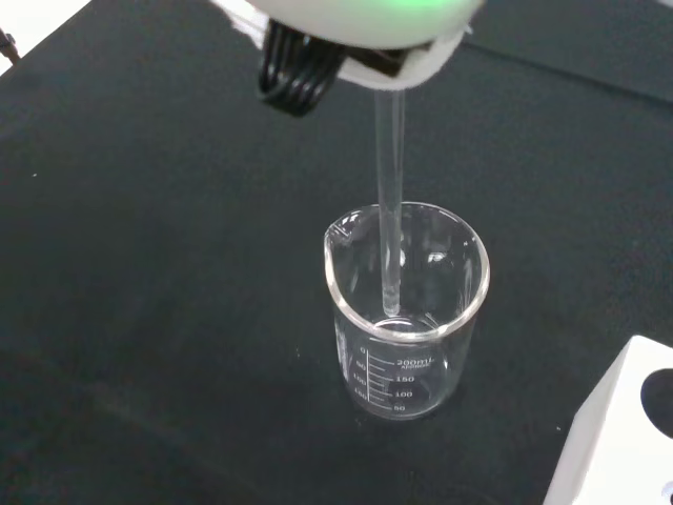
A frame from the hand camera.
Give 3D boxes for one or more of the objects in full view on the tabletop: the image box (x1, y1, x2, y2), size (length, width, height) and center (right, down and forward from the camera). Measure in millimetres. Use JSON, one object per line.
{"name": "clear glass beaker", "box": [324, 202, 490, 420], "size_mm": [67, 65, 98], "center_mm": [31, 33, 306]}

